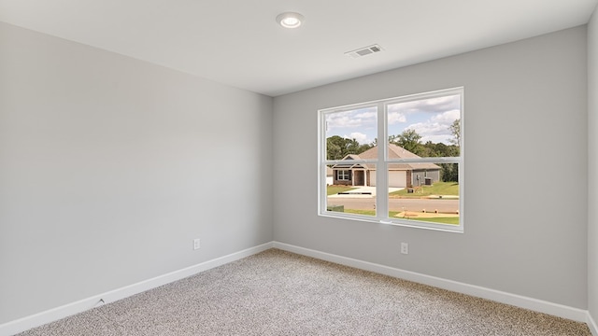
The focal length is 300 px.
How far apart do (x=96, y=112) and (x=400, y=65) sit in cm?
306

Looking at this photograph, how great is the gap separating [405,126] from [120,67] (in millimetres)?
3037

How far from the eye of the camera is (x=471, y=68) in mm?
2891

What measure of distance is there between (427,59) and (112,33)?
2.90m

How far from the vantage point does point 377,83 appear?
3545 mm

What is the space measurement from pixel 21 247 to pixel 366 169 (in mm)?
3387

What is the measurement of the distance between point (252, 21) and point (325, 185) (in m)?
2.42

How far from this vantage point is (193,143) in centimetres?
358

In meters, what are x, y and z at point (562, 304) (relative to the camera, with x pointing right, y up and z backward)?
(2.16, -1.12, -2.47)

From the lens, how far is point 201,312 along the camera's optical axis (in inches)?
103

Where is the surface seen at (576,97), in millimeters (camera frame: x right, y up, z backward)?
(2216, 562, -2406)

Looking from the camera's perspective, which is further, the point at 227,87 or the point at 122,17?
the point at 227,87

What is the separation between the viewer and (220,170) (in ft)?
12.7

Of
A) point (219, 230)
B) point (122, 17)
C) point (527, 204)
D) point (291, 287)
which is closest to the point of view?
point (122, 17)

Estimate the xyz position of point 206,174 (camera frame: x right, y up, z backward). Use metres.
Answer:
(-1.13, -0.07, -3.72)

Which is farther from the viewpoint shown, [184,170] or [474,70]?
[184,170]

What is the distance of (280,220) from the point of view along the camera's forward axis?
454 centimetres

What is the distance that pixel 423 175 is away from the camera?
11.0 ft

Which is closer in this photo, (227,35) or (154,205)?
(227,35)

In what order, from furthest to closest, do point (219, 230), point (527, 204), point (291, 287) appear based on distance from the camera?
point (219, 230) → point (291, 287) → point (527, 204)

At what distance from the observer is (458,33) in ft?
8.18

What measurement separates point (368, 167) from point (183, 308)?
252cm

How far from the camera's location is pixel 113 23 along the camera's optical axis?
2.31 m
